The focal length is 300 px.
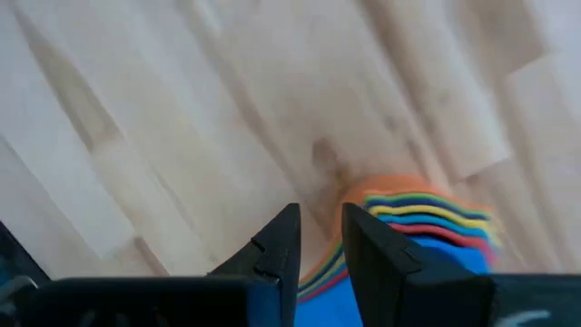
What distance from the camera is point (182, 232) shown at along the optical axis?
0.223 meters

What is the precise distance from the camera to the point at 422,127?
0.633ft

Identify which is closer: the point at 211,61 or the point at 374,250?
the point at 374,250

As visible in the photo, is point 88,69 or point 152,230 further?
point 152,230

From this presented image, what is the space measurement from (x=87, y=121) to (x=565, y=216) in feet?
1.117

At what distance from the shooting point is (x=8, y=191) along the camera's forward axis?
22.6 centimetres

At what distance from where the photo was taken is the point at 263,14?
0.183 metres

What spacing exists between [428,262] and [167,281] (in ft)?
0.172

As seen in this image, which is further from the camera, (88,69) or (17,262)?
(17,262)

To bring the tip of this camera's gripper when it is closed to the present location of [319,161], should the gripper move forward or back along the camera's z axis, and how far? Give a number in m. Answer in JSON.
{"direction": "forward", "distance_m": 0.094}

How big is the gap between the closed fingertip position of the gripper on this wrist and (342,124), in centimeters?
10.0

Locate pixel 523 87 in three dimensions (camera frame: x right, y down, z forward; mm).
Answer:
(143, -48, 183)

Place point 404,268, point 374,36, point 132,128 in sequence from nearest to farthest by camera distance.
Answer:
point 404,268
point 374,36
point 132,128

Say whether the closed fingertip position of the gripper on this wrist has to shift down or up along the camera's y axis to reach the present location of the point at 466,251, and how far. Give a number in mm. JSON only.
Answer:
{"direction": "down", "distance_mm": 22}

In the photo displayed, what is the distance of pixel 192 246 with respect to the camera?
8.88 inches

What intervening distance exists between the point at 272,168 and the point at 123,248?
13.8 centimetres

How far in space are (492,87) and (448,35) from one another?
0.143ft

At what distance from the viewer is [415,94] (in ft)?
0.618

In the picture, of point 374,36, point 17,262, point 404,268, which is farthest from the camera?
point 17,262

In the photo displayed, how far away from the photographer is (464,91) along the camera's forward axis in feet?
0.609

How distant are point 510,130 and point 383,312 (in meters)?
0.179

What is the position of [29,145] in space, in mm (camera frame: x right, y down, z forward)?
(-197, -14, 216)

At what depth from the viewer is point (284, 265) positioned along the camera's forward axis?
0.063 m

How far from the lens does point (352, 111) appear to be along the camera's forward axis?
19.4 centimetres

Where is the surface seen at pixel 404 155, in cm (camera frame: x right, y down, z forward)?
(7.3, -0.6, 19.8)

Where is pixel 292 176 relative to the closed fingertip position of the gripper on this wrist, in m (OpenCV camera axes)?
(-0.013, -0.010, 0.098)

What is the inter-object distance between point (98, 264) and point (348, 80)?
0.241m
